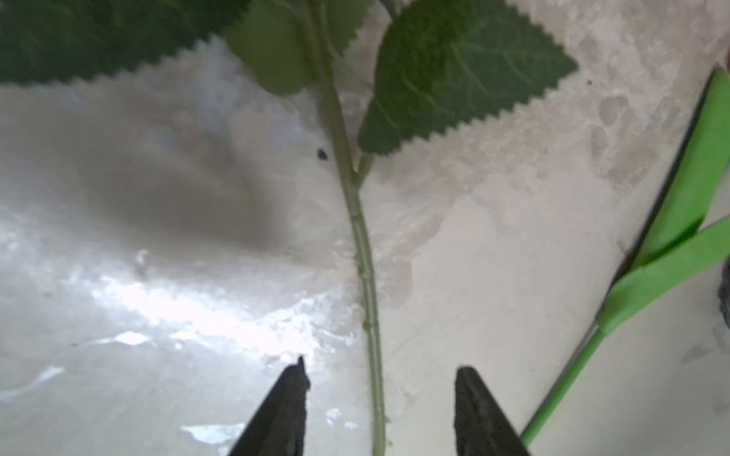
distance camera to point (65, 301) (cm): 10
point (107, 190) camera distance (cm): 9
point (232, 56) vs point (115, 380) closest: point (232, 56)
